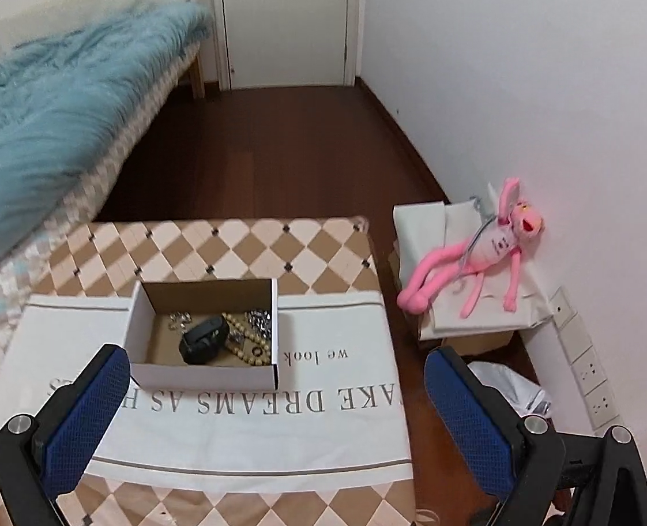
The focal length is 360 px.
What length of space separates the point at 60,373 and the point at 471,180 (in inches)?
47.44

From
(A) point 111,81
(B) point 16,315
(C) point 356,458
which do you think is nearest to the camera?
(C) point 356,458

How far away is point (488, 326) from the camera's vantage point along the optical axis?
0.776 metres

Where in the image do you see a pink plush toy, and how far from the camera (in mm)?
(481,252), 857 mm

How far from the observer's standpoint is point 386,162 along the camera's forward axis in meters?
1.601

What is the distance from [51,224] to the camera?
552 mm

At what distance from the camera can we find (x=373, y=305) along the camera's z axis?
0.502 metres

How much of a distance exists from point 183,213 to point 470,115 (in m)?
1.100

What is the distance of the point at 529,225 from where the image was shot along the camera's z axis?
74.4 centimetres

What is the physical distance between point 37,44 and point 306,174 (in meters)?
1.777

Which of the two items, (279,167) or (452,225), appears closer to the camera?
(452,225)

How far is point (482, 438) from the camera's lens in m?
0.077

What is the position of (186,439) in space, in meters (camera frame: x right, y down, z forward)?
(-0.150, 0.205, 0.349)

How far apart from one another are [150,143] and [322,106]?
1.023 metres

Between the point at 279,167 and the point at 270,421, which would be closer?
the point at 270,421

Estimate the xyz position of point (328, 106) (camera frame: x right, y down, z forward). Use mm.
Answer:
(51, -929, 1990)

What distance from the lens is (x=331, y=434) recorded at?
0.374 m

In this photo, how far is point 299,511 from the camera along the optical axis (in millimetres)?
309

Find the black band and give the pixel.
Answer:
(204, 337)
